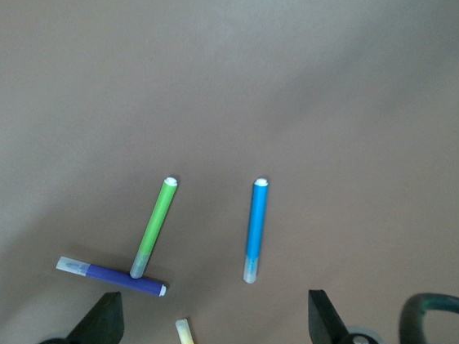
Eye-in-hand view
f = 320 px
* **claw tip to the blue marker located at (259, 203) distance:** 21.1 centimetres
